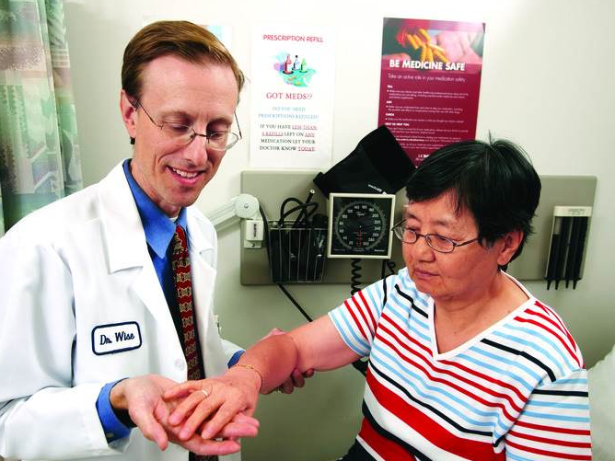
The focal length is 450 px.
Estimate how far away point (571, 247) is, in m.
1.59
